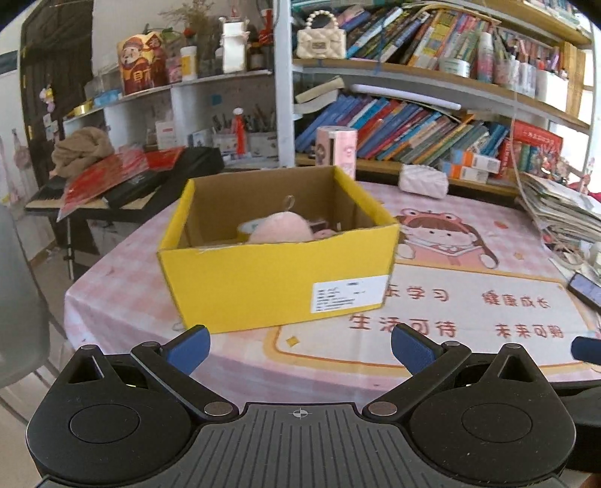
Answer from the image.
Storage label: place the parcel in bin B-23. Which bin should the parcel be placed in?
The parcel should be placed in bin B-23.
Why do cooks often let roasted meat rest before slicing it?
Resting helps the meat keep its juices when it is cut.
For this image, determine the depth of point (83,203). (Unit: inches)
25.1 inches
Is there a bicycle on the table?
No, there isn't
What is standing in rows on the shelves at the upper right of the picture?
Books
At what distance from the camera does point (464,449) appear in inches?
1.6 inches
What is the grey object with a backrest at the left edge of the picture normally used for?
Sitting on
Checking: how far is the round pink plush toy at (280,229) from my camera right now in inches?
11.9 inches
